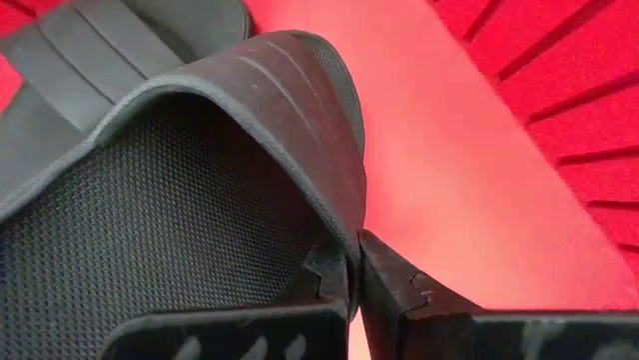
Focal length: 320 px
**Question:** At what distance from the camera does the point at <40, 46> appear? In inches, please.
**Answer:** Approx. 6.5 in

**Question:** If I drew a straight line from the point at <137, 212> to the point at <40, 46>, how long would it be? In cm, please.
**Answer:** Approx. 13.2 cm

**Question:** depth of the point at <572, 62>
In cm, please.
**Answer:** Approx. 14.6 cm

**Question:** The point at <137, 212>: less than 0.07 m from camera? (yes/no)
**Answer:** No

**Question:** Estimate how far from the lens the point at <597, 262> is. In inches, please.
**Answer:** Approx. 7.9 in

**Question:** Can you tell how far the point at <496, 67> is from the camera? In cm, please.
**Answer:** Approx. 19.2 cm

